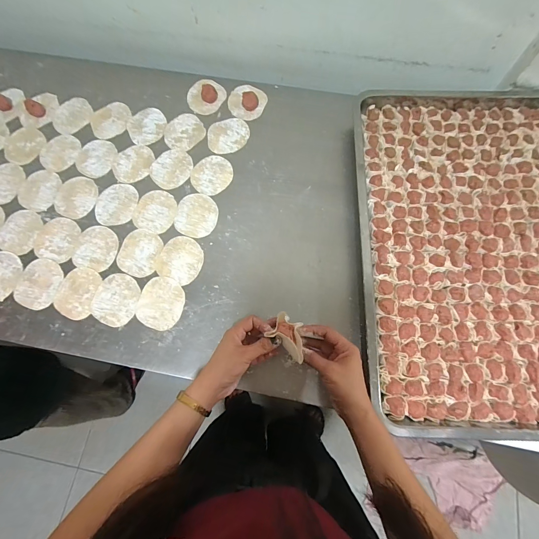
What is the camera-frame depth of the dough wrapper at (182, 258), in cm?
53.7
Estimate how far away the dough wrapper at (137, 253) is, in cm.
54.2
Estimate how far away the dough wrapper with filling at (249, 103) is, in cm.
63.2
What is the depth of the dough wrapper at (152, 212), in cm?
56.5
